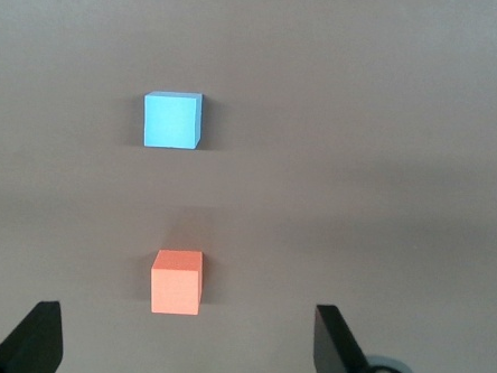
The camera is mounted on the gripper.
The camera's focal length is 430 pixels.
Input: If you push the small light sky-blue matte cube near (171,114) toward the centre of the photo, on which side of it are you, right or left? Format: JSON
Output: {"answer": "left"}
Input: Was the camera aimed too far right to have the small light sky-blue matte cube near (171,114) centred? Format: JSON
Output: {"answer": "yes"}
